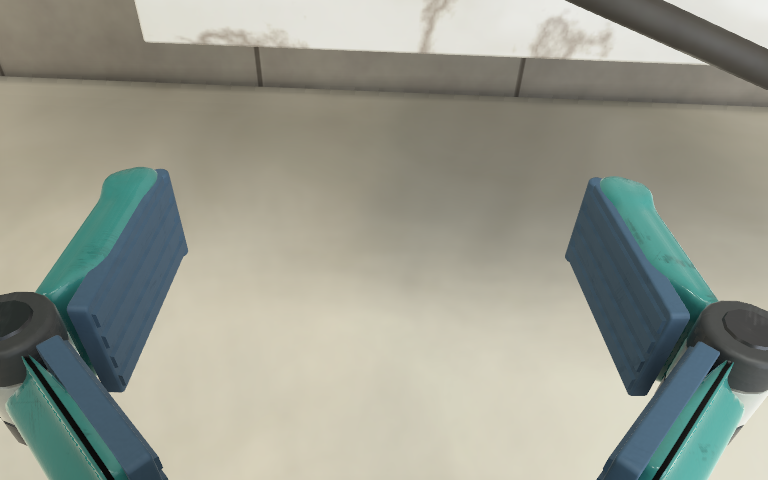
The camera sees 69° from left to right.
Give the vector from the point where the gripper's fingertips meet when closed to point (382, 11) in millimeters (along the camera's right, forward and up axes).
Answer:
(0, 182, 124)

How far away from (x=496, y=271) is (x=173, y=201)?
734 mm

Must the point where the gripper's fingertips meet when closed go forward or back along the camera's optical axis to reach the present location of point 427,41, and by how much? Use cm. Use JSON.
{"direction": "forward", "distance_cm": 19.2}

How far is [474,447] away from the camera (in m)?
0.605

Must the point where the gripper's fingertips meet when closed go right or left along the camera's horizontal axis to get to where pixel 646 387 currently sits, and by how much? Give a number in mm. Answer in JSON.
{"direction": "right", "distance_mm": 52}

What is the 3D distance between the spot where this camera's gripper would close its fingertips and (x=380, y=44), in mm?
223

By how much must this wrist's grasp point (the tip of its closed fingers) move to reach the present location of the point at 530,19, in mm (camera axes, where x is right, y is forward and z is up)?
(85, 183, 120)

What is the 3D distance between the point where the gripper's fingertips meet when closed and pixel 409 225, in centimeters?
77.3

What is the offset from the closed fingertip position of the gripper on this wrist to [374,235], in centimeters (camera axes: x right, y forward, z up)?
(-1.4, 74.8, 0.0)

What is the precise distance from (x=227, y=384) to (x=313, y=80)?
832 millimetres

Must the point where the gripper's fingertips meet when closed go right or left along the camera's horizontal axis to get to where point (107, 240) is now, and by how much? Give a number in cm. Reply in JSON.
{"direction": "left", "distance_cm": 5.1}

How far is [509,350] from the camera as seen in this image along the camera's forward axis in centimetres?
71.2

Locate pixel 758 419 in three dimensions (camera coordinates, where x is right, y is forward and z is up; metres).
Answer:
(0.434, 0.645, -0.208)

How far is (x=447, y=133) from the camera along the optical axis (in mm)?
1154

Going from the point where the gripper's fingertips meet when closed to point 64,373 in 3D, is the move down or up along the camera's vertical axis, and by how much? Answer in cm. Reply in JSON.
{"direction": "down", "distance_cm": 2.7}

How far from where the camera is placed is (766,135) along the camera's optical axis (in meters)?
1.194

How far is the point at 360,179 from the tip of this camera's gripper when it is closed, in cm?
88.0

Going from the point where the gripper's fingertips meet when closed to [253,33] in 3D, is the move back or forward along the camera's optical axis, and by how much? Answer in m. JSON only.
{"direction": "forward", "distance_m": 0.192}

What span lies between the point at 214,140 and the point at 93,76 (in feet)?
1.422

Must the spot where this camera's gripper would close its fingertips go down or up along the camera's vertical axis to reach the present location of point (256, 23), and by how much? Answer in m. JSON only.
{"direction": "up", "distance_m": 0.119}
